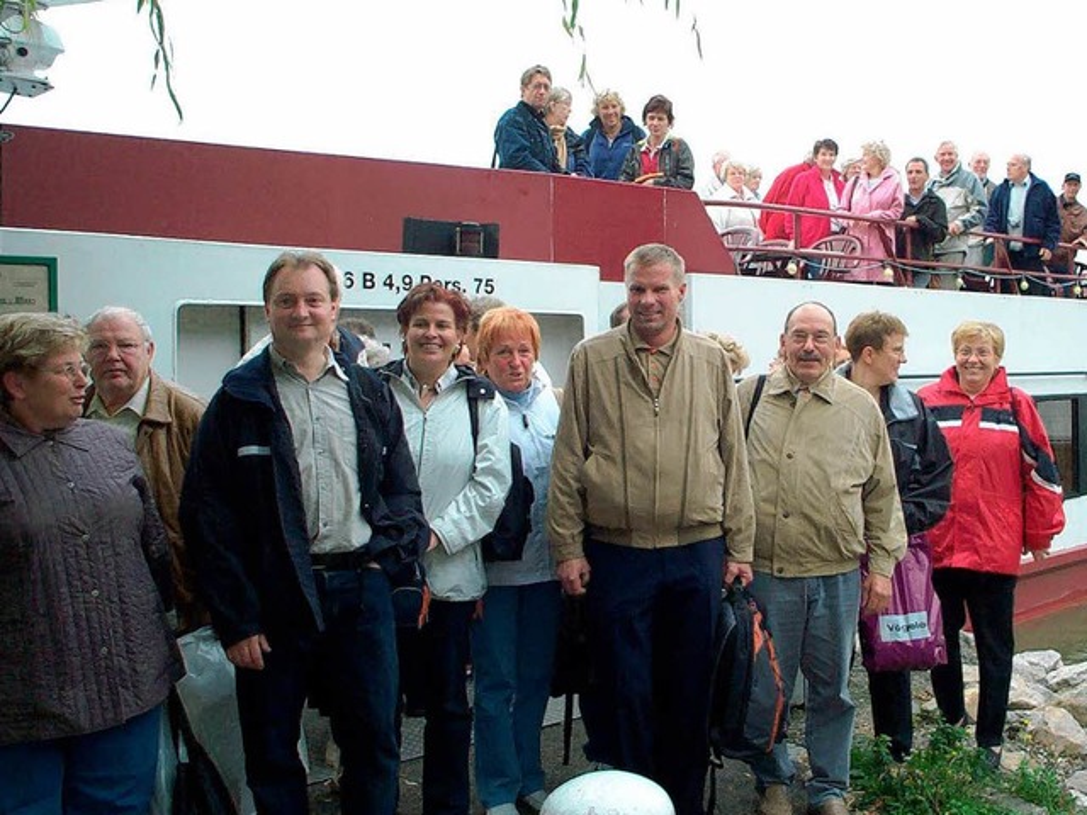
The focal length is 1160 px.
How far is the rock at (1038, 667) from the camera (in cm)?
867.2
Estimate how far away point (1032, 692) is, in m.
6.922
